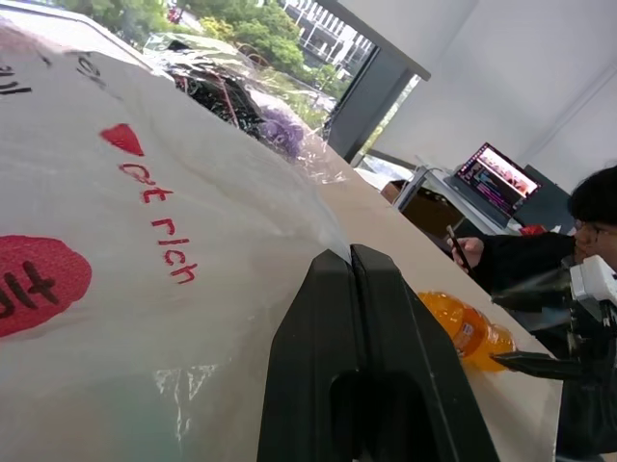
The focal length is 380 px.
I want the one farther from the camera, pixel <466, 320> or pixel <367, 302>.
=> pixel <466, 320>
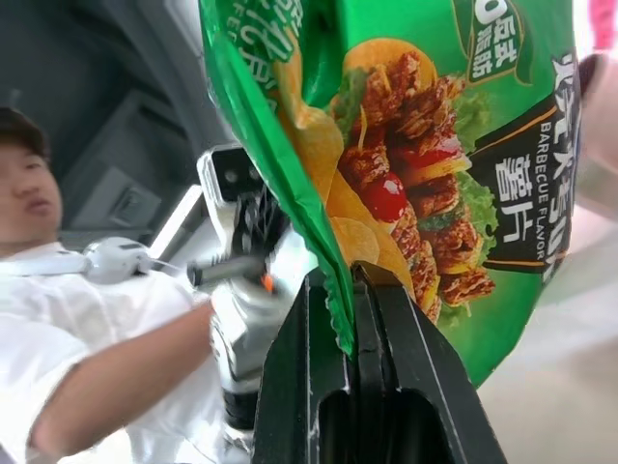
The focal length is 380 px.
I want the one farther from the camera, pixel <532, 101> or pixel <59, 395>.
=> pixel <59, 395>
